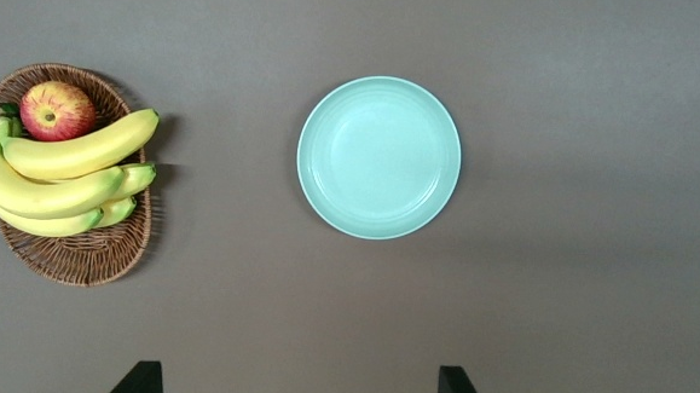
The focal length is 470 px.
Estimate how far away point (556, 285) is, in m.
0.63
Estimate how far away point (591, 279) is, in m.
0.62
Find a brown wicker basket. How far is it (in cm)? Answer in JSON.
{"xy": [99, 256], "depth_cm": 62.4}
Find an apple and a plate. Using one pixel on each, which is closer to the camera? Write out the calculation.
Apple: pixel (56, 111), depth ≈ 51.8 cm
Plate: pixel (379, 151), depth ≈ 58.5 cm
Comparison: 51.8 < 58.5
Closer to the camera: apple
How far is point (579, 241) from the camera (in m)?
0.61
